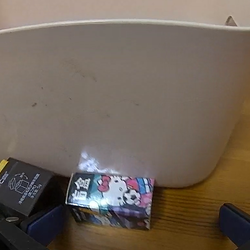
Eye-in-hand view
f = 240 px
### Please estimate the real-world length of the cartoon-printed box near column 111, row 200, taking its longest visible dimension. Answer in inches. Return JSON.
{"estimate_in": 2.0}

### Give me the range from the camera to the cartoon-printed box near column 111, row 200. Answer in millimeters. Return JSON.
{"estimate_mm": 135}

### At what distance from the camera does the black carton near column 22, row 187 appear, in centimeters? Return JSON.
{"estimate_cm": 12.9}

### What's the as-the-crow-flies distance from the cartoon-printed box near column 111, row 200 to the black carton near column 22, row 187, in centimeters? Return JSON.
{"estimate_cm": 5.5}

